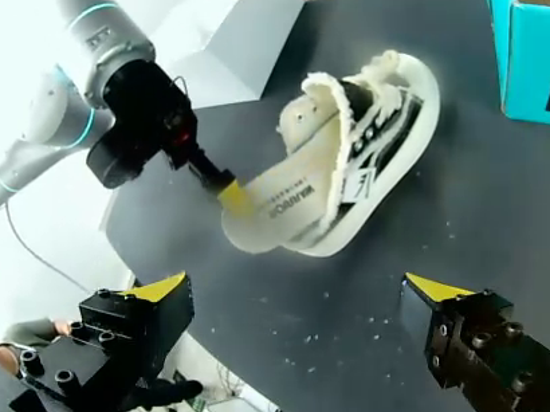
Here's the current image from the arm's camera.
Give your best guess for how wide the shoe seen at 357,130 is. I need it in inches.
5.2
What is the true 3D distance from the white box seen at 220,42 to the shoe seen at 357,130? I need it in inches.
11.3
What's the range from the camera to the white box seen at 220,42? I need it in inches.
15.4
